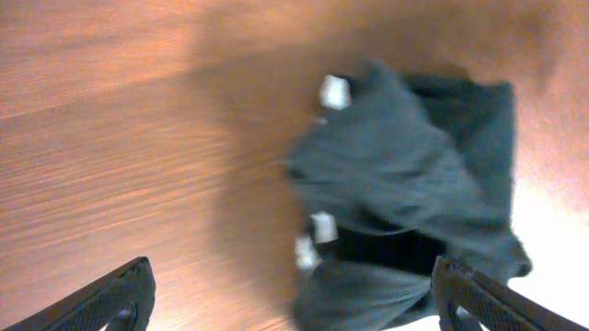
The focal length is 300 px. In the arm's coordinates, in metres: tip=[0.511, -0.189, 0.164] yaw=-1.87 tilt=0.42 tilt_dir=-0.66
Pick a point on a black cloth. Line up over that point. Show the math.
Black cloth: pixel (401, 165)
Going straight down, the gripper lands at: (263, 192)
Offset right in the picture: about 0.084 m
Offset up in the picture: about 0.029 m
Picture right, in the arm's axes = (cos(yaw), sin(yaw)) = (cos(-1.87), sin(-1.87)) = (-0.295, -0.956)
Picture up, in the arm's axes = (-sin(yaw), cos(yaw)) = (0.956, -0.295)
Move = offset right * picture right + offset up * picture up = 0.084 * (-0.295, -0.956) + 0.029 * (0.956, -0.295) = (0.003, -0.089) m
Target = tip + move = (0.511, -0.189) + (0.003, -0.089) = (0.514, -0.278) m
Distance to move = sqrt(0.003^2 + (-0.089)^2) = 0.089 m
Lined up before the move (within 0.02 m)? 0.089 >= 0.02, so no
